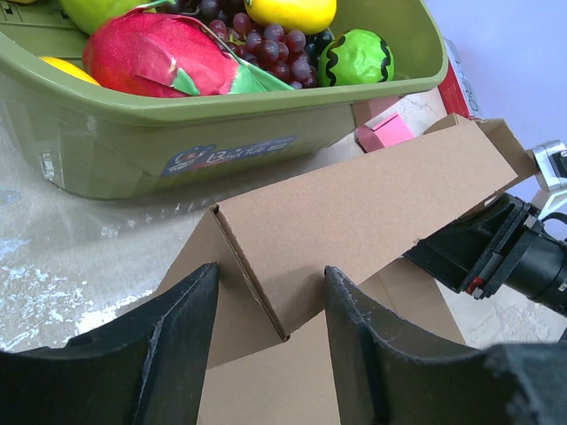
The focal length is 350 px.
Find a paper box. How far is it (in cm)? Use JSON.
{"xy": [351, 214], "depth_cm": 17.2}
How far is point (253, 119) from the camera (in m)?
0.217
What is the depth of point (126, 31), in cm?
23.5
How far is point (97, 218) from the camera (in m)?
0.280
